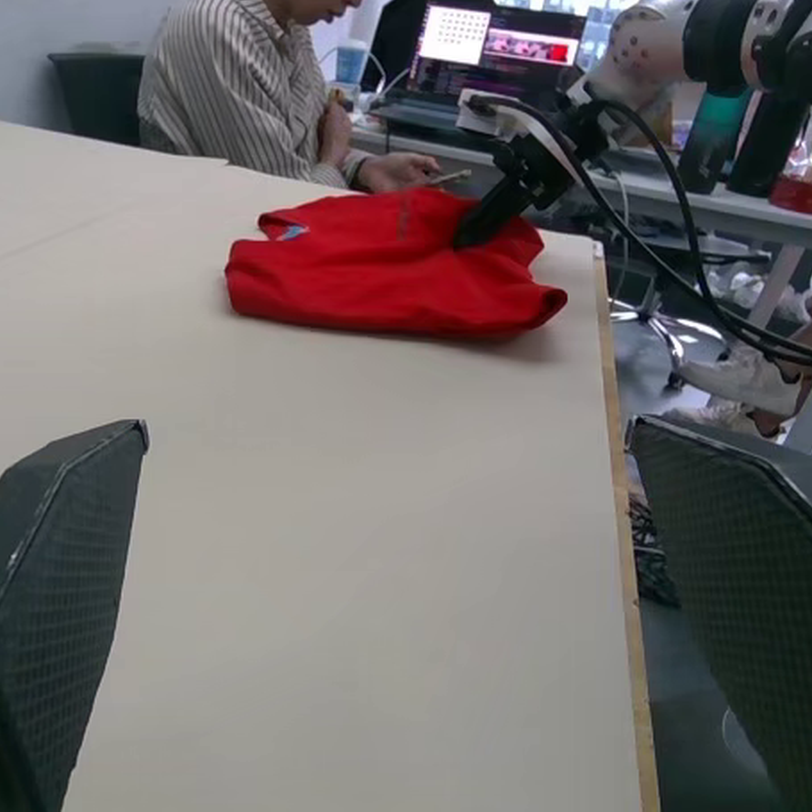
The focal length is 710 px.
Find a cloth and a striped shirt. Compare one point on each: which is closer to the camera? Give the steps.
Cloth: at (348, 263), depth ≈ 49.5 cm
Striped shirt: at (232, 88), depth ≈ 99.6 cm
Compare the depths: 49.5 < 99.6
Closer: cloth
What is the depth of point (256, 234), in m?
0.59
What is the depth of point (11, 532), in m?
0.07
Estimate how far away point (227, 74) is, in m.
0.99
